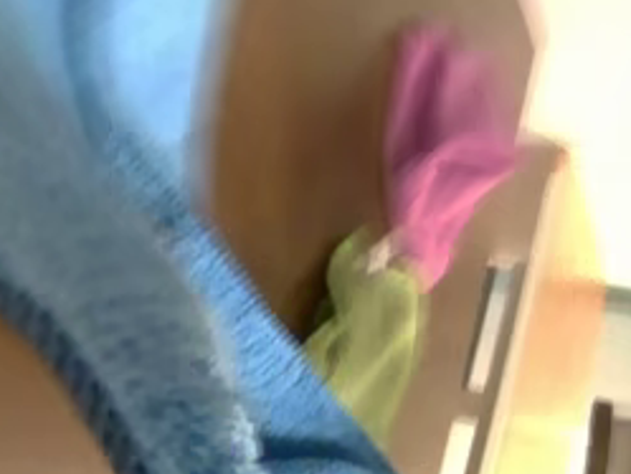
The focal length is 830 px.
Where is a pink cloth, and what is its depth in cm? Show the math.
Position in the image: (452, 138)
Opposite edges: (386, 157), (515, 157)
Size in pixels = 515 − 386 = 129 px
Real size ≈ 8.6 cm
Distance from the camera = focal length × real size / size in pixels = 830 × 8.6 / 129 = 55.3 cm
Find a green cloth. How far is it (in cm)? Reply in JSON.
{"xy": [361, 348], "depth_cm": 50.8}
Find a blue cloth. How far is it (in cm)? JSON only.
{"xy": [51, 13], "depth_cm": 25.1}
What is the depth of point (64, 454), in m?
0.318
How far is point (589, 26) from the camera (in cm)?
82.5
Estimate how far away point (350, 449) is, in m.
0.291
